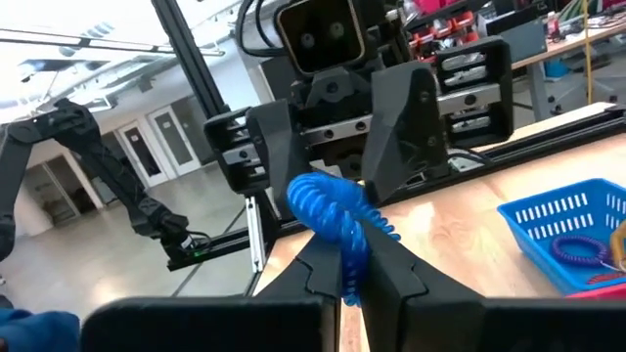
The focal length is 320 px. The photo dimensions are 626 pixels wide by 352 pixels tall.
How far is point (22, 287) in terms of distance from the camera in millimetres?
3987

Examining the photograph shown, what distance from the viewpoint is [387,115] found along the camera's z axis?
0.15m

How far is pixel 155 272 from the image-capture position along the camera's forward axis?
308.3 cm

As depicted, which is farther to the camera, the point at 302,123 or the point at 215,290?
the point at 215,290

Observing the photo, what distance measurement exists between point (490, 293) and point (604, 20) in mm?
2537

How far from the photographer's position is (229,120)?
0.669ft

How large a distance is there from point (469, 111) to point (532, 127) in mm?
633

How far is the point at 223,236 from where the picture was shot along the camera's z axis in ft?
2.49

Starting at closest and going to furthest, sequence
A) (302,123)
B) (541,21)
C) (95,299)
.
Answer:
1. (302,123)
2. (541,21)
3. (95,299)

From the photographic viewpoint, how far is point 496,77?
163mm

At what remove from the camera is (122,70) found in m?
4.67

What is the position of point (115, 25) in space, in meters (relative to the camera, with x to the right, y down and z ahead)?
(-2.435, -1.859, 3.833)

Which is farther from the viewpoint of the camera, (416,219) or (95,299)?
(95,299)

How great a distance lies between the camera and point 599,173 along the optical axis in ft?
1.50

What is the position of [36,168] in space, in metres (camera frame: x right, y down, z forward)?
(-4.180, -0.132, 4.701)

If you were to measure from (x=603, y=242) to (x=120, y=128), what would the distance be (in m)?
5.76

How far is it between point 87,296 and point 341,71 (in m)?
3.94

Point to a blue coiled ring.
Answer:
(332, 209)
